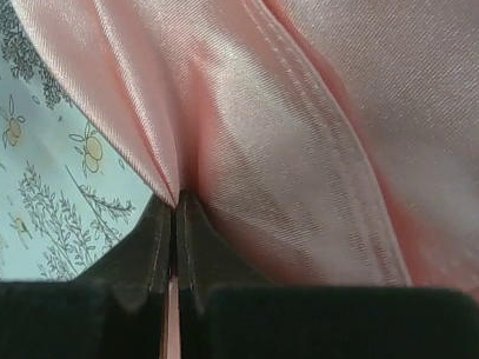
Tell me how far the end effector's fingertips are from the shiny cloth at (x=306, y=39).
Around 6.5 cm
